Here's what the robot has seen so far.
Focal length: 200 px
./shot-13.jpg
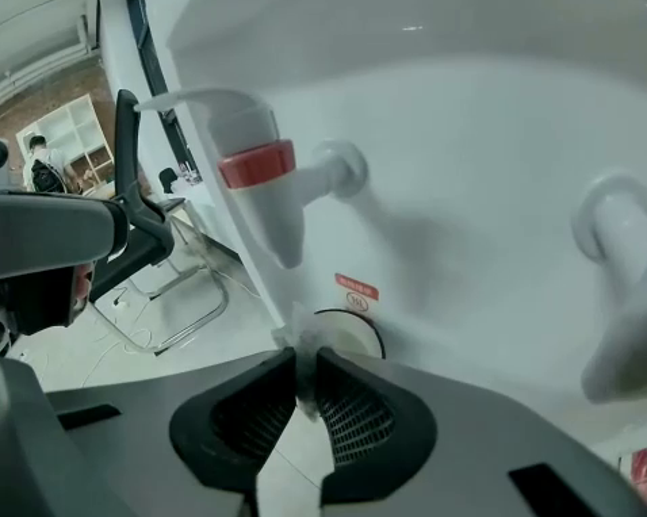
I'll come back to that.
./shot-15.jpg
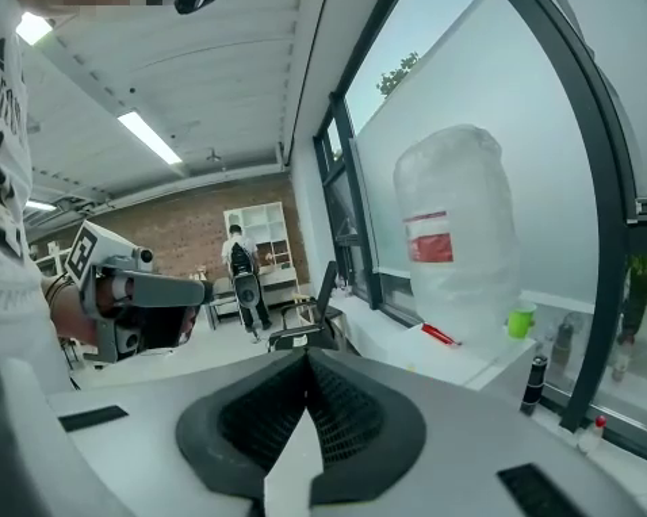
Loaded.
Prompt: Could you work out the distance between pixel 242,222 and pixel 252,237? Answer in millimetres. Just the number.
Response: 307

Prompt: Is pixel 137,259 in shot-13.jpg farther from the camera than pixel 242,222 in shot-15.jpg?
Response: No

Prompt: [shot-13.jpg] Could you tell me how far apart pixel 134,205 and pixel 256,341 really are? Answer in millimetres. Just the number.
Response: 706

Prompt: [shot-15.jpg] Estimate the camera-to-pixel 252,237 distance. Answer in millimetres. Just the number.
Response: 3328

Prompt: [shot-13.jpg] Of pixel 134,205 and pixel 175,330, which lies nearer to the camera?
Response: pixel 134,205

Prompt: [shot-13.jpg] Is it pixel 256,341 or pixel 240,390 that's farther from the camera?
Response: pixel 256,341

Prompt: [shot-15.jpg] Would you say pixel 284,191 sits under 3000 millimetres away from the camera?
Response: No

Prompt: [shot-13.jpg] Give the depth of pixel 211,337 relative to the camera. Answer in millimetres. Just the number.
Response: 811

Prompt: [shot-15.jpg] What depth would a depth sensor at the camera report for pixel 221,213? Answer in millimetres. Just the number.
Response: 3305

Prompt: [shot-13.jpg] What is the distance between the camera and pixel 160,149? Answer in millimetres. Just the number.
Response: 1476

